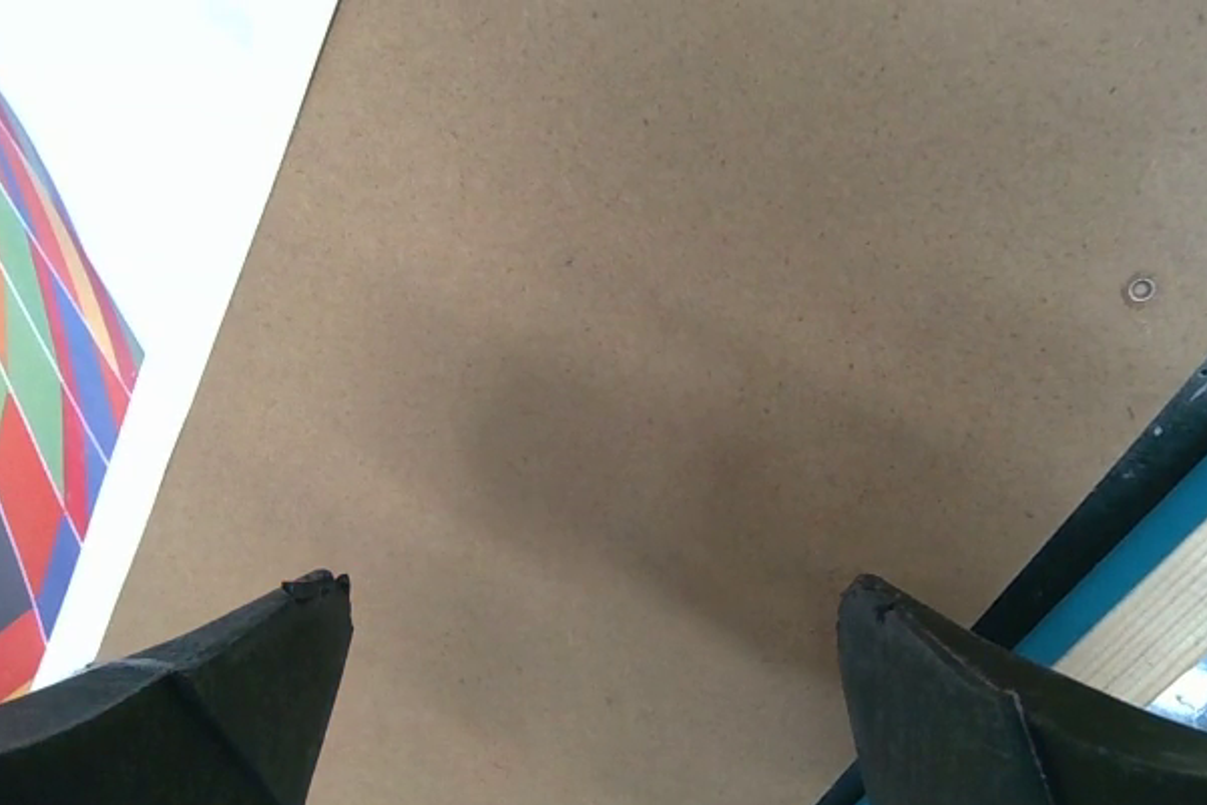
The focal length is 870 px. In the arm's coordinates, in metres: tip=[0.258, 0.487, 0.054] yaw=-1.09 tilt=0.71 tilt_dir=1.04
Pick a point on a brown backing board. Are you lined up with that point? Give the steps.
Brown backing board: at (685, 346)
Going straight down, the gripper lands at: (649, 542)
Error right in the image ≈ 0.007 m
Error up in the image ≈ 0.039 m
Image right, in the arm's axes = (cos(yaw), sin(yaw)) = (cos(-1.09), sin(-1.09)) = (0.462, -0.887)
Image up, in the arm's axes = (-sin(yaw), cos(yaw)) = (0.887, 0.462)
Move = error right * image right + error up * image up = 0.007 * (0.462, -0.887) + 0.039 * (0.887, 0.462) = (0.038, 0.012) m
Target = tip + move = (0.258, 0.487) + (0.038, 0.012) = (0.296, 0.499) m
Length of the move = sqrt(0.038^2 + 0.012^2) = 0.040 m
Lined up (within 0.02 m)? 0.040 >= 0.02, so no
